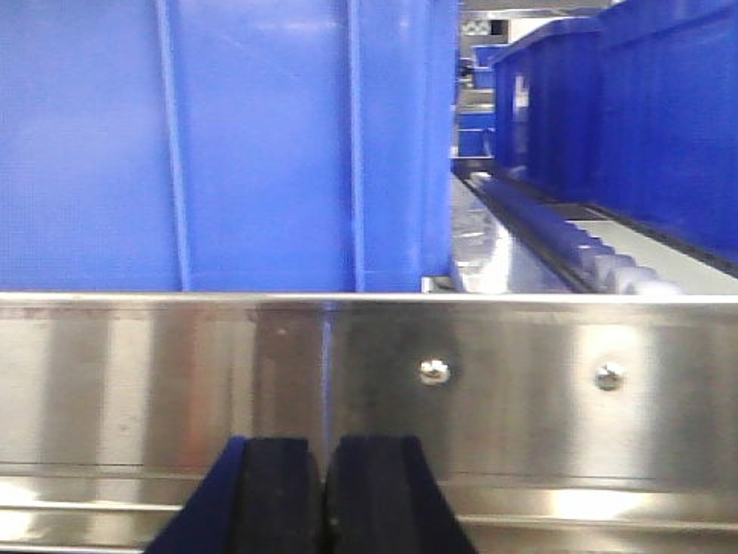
[request] I'd like to know the distance between the spot at pixel (714, 367) and the spot at pixel (116, 169). Report lengths in centimetres.
[reply] 20.9 centimeters.
[request] Say the depth of the spot at pixel (116, 169). Report lengths in centimetres.
[reply] 26.1 centimeters.
[request] quick q: the spot at pixel (221, 219) farther from cam than the spot at pixel (647, 60)? (Y/N)
[reply] N.
[request] For the log: distance between the spot at pixel (43, 98) and the spot at pixel (685, 133)? Report lengths in centimetres.
[reply] 37.3 centimeters.
[request] Estimate depth: the spot at pixel (192, 40). Report lengths in centimetres.
[reply] 24.7 centimeters.
[request] Depth-wise, the spot at pixel (714, 367) or the spot at pixel (685, 133): which comes first?
[reply] The spot at pixel (714, 367).
[request] Quick sanity check: the spot at pixel (43, 98) more than 35 centimeters out from the camera? (Y/N)
[reply] N.
